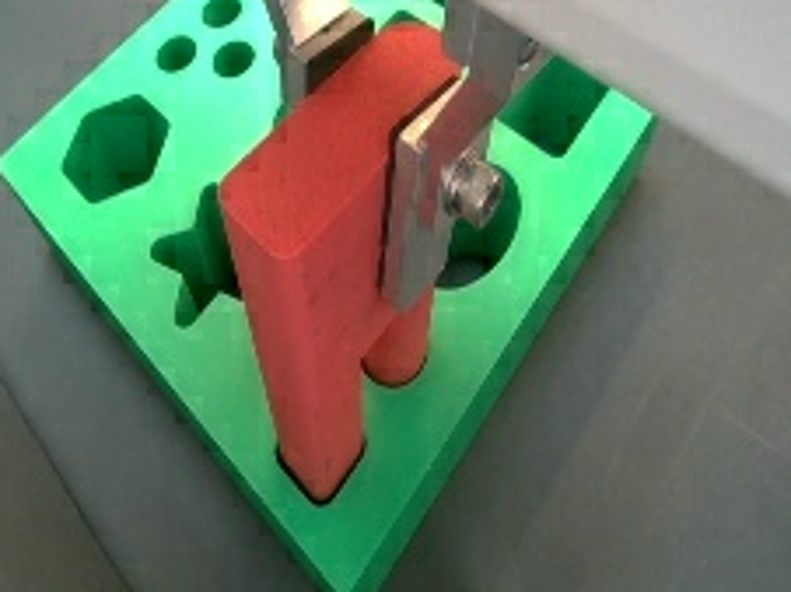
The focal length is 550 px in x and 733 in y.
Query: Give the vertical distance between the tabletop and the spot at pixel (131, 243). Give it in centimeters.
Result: 4.9
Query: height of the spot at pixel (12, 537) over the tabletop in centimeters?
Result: 3.1
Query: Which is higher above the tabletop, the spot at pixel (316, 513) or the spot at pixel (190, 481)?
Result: spot at pixel (316, 513)
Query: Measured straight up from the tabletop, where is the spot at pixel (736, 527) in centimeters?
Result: 0.0
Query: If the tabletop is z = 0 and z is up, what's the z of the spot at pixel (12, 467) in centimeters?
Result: 2.0
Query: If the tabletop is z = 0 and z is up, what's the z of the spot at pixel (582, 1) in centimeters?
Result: 18.9
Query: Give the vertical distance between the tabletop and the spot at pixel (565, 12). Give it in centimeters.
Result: 18.7
